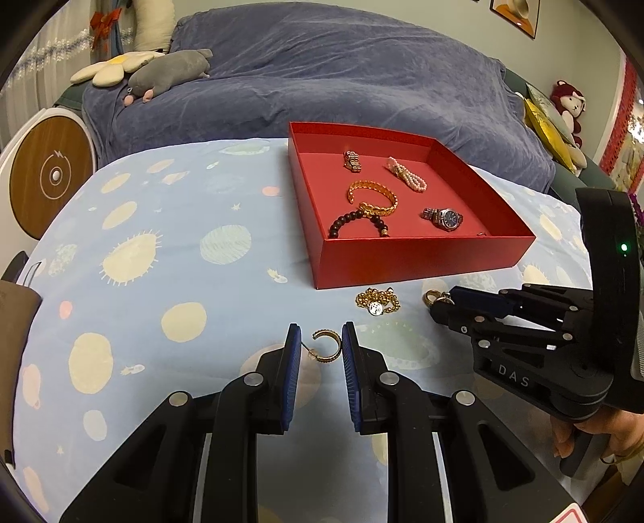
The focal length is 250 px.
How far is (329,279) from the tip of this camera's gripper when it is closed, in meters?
0.053

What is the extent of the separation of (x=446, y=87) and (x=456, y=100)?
0.095 meters

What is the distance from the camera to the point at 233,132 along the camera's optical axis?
2.327 feet

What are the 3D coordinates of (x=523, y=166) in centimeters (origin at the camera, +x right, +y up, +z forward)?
(92.5, 47.9, 79.7)

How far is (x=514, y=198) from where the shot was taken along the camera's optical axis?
35.4 centimetres

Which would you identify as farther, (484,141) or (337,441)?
(484,141)

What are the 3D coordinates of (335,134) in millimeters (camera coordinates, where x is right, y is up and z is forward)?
(17, 191, 315)

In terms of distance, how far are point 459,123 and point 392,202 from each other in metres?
0.833

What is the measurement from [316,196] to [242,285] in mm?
131

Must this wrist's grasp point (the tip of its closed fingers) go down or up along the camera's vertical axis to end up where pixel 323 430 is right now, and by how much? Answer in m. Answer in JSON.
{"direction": "down", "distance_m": 0.056}

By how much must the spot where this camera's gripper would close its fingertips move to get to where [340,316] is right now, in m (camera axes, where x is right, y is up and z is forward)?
(0.012, 0.003, 0.041)

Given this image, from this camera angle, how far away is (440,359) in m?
0.156

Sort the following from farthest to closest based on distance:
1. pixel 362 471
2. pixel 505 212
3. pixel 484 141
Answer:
pixel 484 141
pixel 505 212
pixel 362 471

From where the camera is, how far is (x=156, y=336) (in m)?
0.141

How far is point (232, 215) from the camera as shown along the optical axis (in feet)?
0.747

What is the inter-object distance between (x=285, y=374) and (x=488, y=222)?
1.004 feet

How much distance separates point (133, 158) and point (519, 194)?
0.749 meters

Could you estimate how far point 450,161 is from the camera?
0.315 meters

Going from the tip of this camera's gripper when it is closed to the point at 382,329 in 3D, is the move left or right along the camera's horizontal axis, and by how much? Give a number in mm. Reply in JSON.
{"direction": "right", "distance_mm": 41}

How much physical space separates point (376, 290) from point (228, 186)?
200 millimetres

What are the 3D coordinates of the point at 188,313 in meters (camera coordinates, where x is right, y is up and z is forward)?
(-0.096, -0.030, 0.157)

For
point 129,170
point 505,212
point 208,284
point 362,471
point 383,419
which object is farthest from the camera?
point 129,170

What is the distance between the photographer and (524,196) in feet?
1.272

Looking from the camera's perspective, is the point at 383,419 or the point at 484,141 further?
the point at 484,141

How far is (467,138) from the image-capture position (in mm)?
752

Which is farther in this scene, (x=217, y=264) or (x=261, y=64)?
(x=261, y=64)

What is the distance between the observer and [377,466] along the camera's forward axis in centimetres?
10.7
